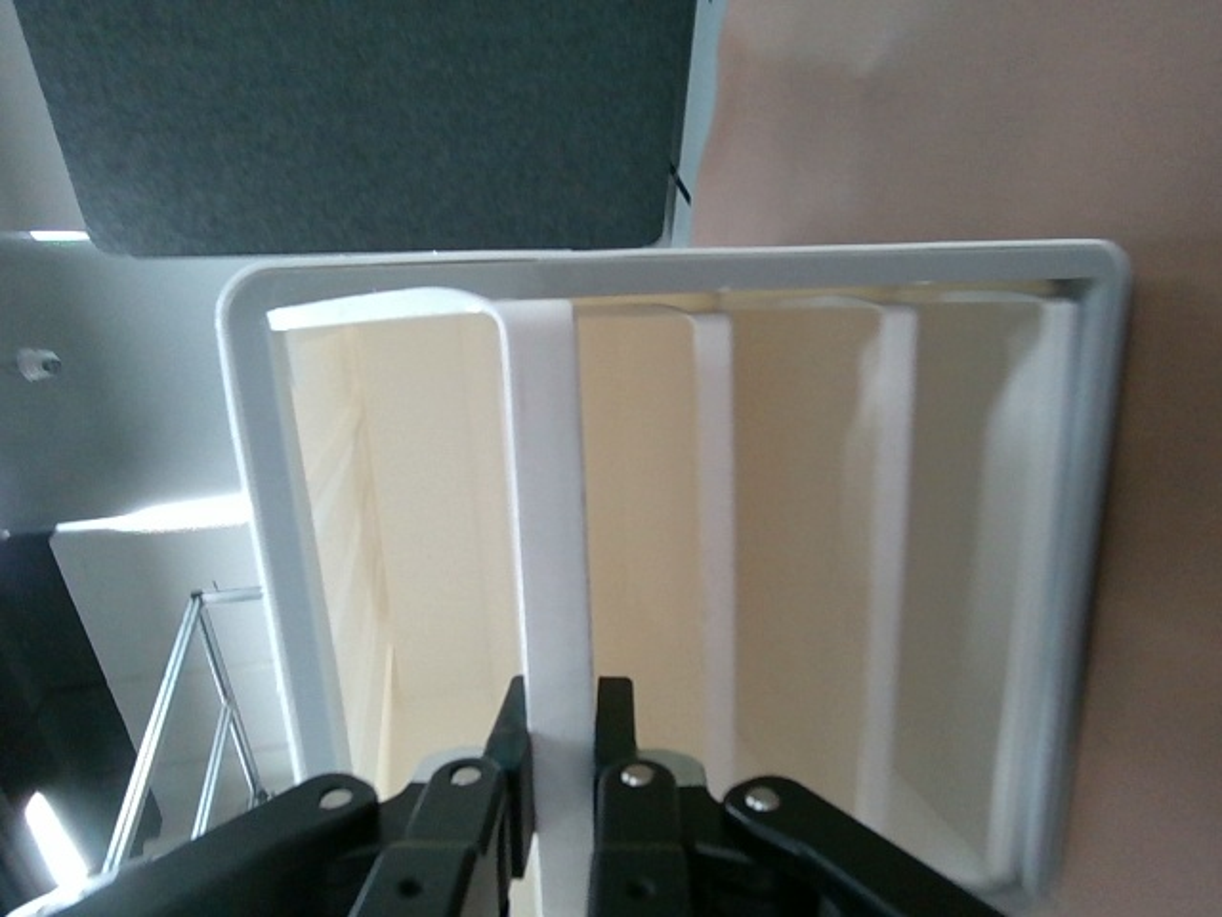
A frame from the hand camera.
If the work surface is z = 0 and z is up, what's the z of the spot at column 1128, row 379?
It's 0.0 centimeters up.
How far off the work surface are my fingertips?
The drop is 22.0 centimeters.
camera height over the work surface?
The camera is at 24.6 centimeters.
